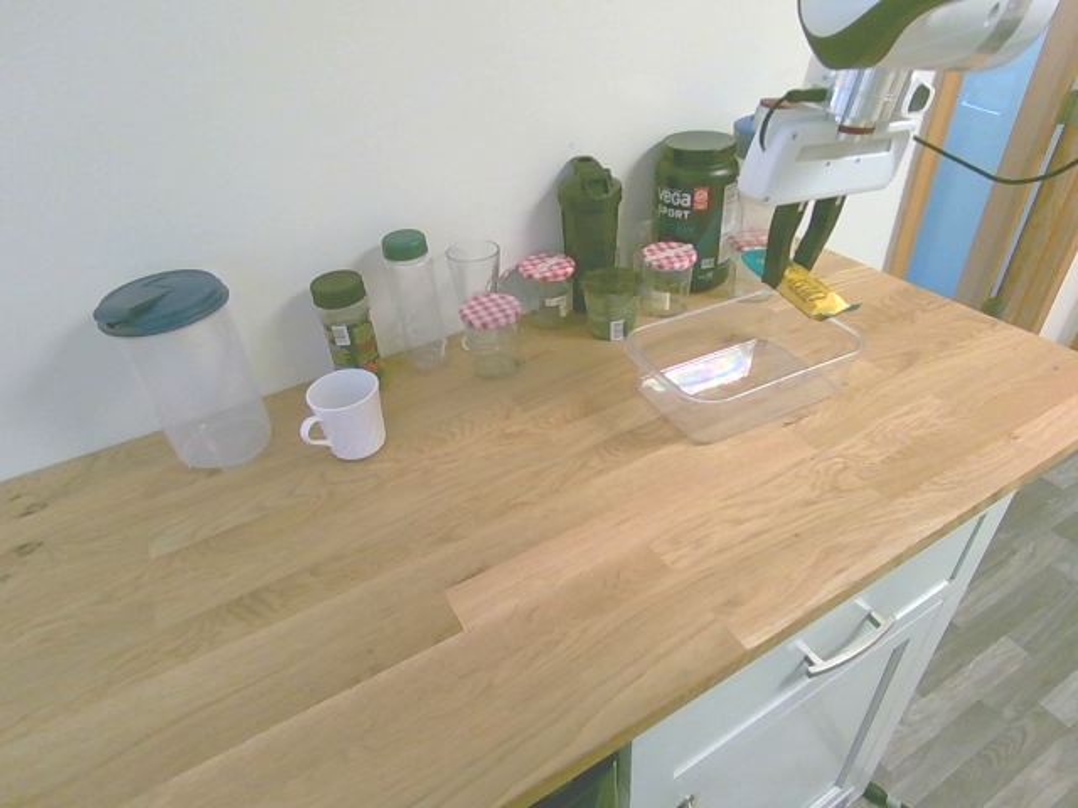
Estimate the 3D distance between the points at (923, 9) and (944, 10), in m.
0.038
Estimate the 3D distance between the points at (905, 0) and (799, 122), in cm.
15.5
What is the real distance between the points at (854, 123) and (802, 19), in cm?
14.9
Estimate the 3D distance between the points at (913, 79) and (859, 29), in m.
0.181
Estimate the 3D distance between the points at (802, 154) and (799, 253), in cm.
14.0
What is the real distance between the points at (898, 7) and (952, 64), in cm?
10.4
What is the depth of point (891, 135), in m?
0.639
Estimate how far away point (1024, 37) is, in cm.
46.3
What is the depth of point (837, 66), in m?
0.472
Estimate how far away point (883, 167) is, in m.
0.656
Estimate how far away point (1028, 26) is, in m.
0.456
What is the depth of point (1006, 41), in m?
0.462
